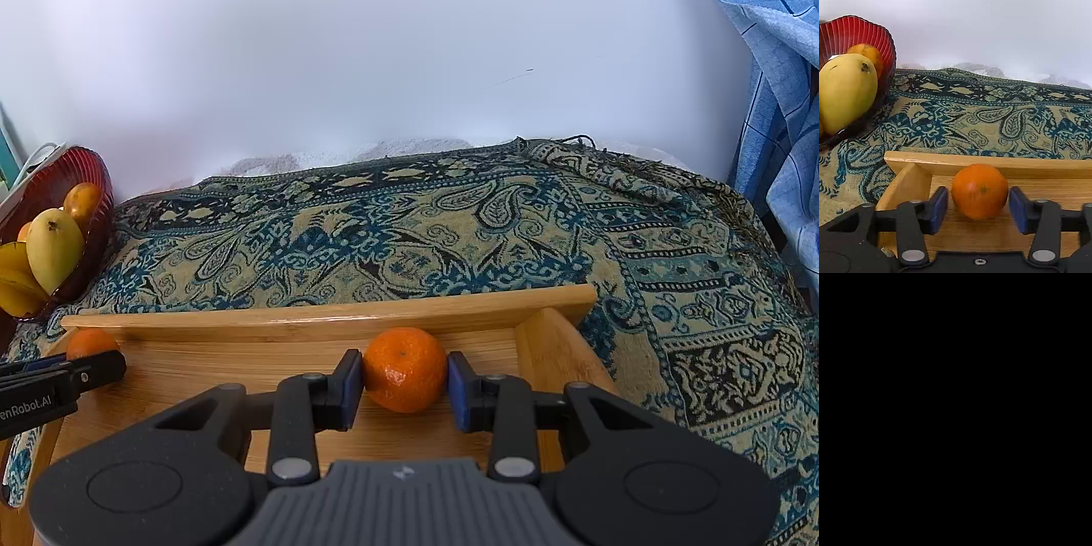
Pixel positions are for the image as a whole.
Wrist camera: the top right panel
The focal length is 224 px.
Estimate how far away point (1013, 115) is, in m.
0.288
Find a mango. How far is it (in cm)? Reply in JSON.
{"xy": [845, 95], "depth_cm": 19.7}
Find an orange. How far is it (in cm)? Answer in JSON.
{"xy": [980, 191], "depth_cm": 14.9}
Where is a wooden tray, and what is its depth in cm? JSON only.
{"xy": [1041, 163], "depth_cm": 19.5}
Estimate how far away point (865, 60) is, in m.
0.203
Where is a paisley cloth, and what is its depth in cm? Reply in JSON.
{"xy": [1011, 116], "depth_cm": 28.6}
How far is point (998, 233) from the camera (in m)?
0.160
